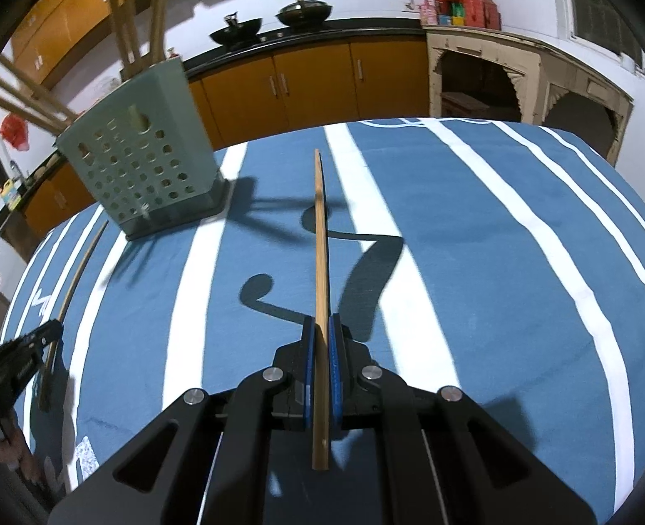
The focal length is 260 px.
The point at (511, 177) appears at a camera distance of 0.195 metres.
In camera coordinates, the point at (171, 292) has a depth of 0.164 metres.
Of the point at (300, 290) and the point at (208, 94), the one farther from the camera is the point at (208, 94).
The point at (519, 322) lies at roughly 0.111 metres from the camera.
The point at (310, 241) is at a depth of 0.175 metres.
